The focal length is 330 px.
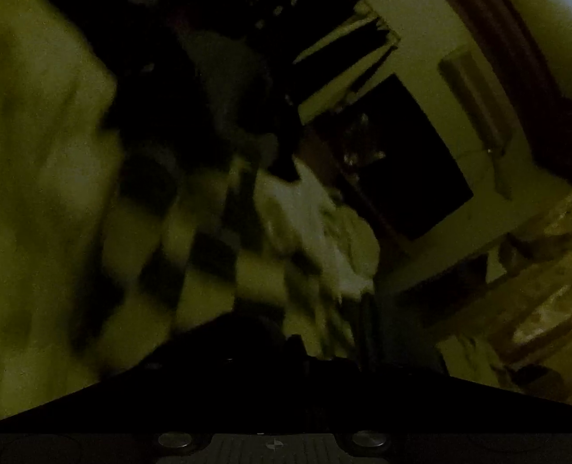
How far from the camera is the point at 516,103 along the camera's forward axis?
81.04 inches

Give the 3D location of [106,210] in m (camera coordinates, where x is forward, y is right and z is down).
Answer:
(0.216, -0.128, -0.018)

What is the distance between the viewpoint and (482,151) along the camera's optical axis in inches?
92.13

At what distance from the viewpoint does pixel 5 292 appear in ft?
0.400

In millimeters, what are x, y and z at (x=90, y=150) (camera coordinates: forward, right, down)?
(246, -166, -74)

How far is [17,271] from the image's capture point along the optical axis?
0.134 m

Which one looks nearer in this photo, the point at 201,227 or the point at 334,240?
the point at 201,227

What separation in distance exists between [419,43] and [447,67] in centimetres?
28.4

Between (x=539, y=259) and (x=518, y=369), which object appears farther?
(x=539, y=259)

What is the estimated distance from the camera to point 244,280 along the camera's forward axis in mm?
306

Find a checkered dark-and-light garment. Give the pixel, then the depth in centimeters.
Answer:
[197,254], 27.6 centimeters

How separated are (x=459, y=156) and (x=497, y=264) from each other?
2.902 feet

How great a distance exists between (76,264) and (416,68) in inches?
95.36

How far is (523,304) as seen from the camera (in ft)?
5.265

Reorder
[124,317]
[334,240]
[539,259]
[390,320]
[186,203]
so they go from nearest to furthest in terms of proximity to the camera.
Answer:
[124,317] < [186,203] < [390,320] < [334,240] < [539,259]

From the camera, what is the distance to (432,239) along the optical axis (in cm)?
245.3

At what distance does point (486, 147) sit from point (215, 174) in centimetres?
273.7

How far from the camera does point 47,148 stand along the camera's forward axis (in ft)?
0.579
